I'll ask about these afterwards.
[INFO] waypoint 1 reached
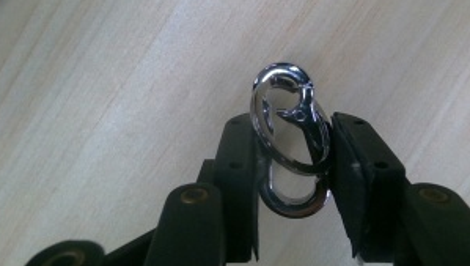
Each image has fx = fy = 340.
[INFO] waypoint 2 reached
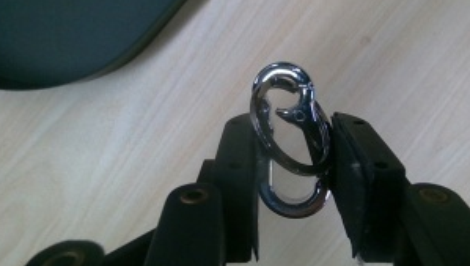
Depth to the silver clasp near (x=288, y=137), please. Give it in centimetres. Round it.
20
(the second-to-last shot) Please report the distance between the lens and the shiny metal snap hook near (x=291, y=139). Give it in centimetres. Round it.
11
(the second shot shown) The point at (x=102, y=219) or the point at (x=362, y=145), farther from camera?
point at (x=102, y=219)
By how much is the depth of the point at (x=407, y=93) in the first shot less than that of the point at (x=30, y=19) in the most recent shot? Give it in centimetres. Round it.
6
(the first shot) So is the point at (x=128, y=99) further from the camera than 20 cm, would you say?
Nope.
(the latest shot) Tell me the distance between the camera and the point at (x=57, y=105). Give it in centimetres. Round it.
20
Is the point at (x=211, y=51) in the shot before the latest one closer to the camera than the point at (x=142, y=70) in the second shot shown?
Yep.
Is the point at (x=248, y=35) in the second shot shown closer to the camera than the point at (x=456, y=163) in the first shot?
Nope.
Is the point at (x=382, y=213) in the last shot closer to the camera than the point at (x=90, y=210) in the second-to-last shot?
Yep.
